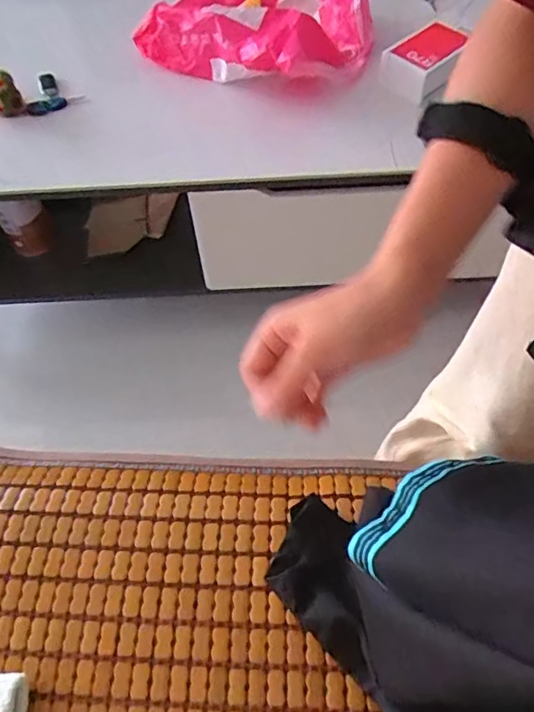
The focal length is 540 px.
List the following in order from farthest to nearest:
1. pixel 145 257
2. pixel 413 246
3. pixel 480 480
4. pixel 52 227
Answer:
pixel 145 257 → pixel 52 227 → pixel 480 480 → pixel 413 246

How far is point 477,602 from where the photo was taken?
0.860 ft

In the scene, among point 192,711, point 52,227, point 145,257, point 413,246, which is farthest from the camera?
point 145,257

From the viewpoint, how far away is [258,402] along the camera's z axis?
329mm

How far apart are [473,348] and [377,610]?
326 millimetres

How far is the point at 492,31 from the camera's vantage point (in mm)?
309

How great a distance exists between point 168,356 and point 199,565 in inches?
45.72

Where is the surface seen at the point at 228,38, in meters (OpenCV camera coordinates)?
(-0.065, -0.530, 0.891)

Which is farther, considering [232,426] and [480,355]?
[232,426]

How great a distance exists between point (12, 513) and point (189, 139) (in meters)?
0.750

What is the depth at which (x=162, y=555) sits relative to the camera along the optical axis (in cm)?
57.5

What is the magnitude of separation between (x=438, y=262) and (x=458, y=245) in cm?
1.6

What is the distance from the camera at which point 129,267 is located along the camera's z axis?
1277mm

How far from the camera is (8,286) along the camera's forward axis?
1.199 m

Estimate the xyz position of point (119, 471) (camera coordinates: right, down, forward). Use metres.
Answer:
(-0.175, 0.136, 0.646)

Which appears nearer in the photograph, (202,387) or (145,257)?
(145,257)

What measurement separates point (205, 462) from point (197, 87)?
0.748m

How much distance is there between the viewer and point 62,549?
586mm

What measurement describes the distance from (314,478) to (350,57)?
30.47 inches

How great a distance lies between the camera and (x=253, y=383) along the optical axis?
1.103 ft

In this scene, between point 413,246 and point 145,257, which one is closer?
point 413,246

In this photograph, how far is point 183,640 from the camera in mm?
532

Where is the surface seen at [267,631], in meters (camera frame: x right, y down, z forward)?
(0.001, 0.266, 0.534)
